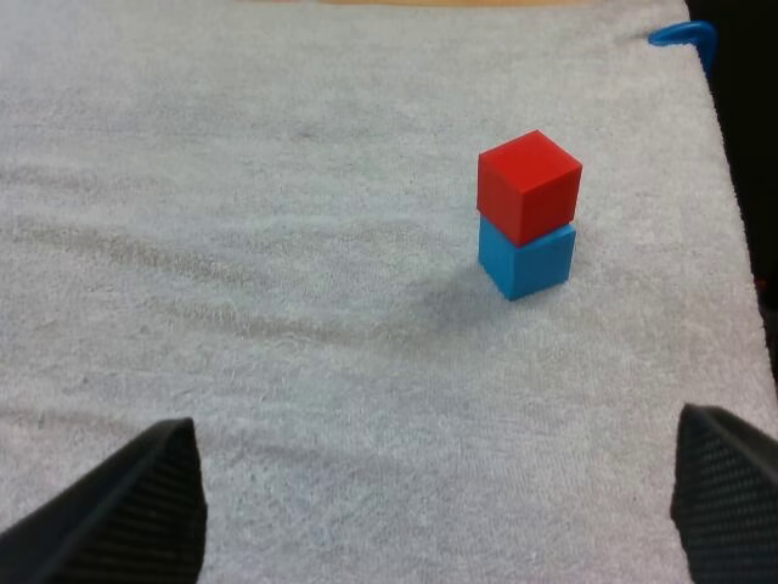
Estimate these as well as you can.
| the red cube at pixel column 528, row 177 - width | 0.060 m |
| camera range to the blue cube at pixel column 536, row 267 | 0.412 m |
